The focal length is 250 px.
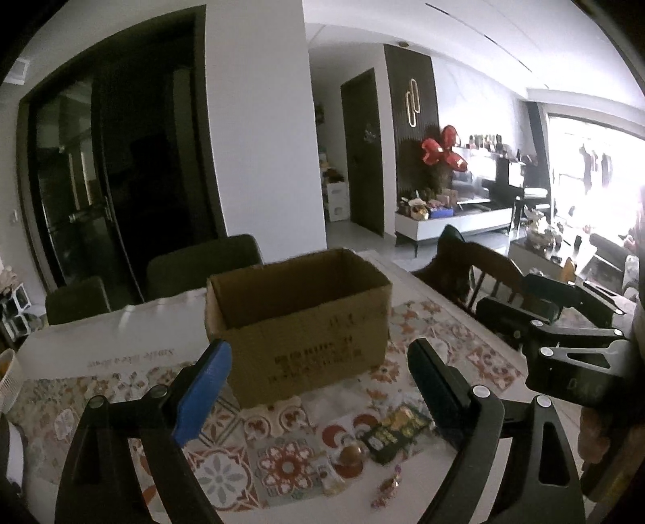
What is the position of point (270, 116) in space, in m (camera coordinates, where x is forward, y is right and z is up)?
(1.142, -0.269, 0.862)

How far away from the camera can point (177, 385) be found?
0.078 meters

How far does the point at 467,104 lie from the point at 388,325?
344.3 cm

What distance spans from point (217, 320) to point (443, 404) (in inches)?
12.39

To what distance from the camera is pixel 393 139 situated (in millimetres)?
2215

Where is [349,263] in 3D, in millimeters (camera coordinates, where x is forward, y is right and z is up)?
(409, 49, 18)

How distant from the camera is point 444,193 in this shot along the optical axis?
7.859 feet

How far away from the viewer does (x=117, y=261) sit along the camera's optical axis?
4.045 feet

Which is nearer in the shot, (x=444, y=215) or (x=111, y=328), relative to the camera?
(x=111, y=328)

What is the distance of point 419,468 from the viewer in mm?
206

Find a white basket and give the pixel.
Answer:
(8, 378)

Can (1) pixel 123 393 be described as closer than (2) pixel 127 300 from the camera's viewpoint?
Yes

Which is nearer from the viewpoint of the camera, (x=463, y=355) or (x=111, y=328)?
(x=463, y=355)

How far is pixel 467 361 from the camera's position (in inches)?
13.47

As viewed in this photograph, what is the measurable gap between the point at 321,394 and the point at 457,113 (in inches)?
130.83

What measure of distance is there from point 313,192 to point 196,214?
2.387ft

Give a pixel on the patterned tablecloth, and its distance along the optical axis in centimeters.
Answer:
(282,455), 24.5 centimeters

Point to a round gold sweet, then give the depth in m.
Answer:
(350, 454), 0.230 m

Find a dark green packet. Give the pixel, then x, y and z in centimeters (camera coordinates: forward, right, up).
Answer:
(397, 431), at (24.9, 9.5, -19.3)

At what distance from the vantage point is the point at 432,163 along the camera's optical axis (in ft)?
7.487

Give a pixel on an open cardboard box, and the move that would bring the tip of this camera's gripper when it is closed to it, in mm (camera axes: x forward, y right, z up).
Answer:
[306,322], offset (143, -14, -19)

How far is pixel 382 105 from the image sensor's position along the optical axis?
2153mm
